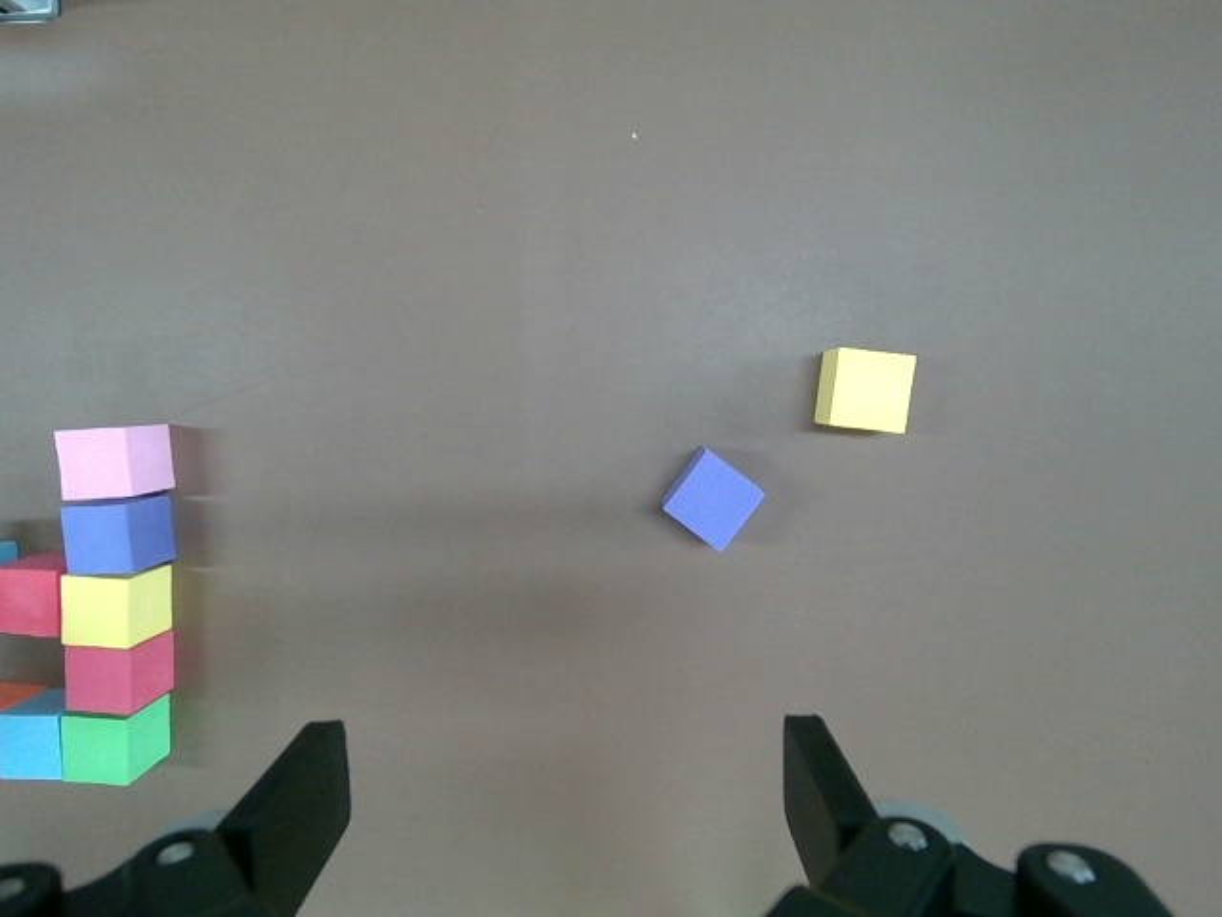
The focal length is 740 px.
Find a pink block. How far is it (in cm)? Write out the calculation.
Pixel: (117, 682)
Edge pixels: (117, 650), (126, 714)
Size in the image = √((126 − 117)² + (714 − 650)²) = 65 px
Real size ≈ 5.8 cm
Distance = focal length × real size / size in the image = 740 × 5.8 / 65 = 66.0 cm
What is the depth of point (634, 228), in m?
0.636
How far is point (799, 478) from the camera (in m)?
0.649
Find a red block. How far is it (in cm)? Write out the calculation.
Pixel: (31, 577)
Edge pixels: (33, 554), (33, 635)
Size in the image = 635 − 554 = 81 px
Real size ≈ 7.1 cm
Distance = focal length × real size / size in the image = 740 × 7.1 / 81 = 64.9 cm
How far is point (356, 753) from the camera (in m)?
0.700
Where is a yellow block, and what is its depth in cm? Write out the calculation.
Pixel: (863, 383)
Edge pixels: (860, 429), (870, 350)
Size in the image = √((870 − 860)² + (429 − 350)²) = 80 px
Real size ≈ 6.3 cm
Distance = focal length × real size / size in the image = 740 × 6.3 / 80 = 58.3 cm
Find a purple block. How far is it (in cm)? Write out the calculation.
Pixel: (715, 497)
Edge pixels: (679, 475), (744, 523)
Size in the image = √((744 − 679)² + (523 − 475)²) = 81 px
Real size ≈ 6.4 cm
Distance = focal length × real size / size in the image = 740 × 6.4 / 81 = 58.5 cm
